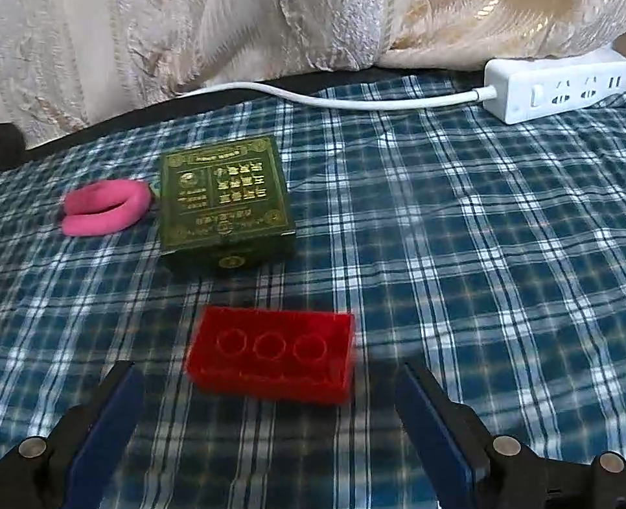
Tell me how far into the scene point column 506, row 33 sits, measured from the camera.
Answer:
Its depth is about 25.5 cm.
Depth-wise, point column 555, row 321 or point column 96, row 137: which comes first?
Answer:
Point column 555, row 321, by the look of it.
closest to cam between point column 172, row 426 and point column 359, row 39?
Answer:
Going with point column 172, row 426.
What is the depth value of point column 518, row 457?
Answer:
The depth is 6.9 cm.
distance camera point column 81, row 497
Answer:
6.0 cm, roughly.
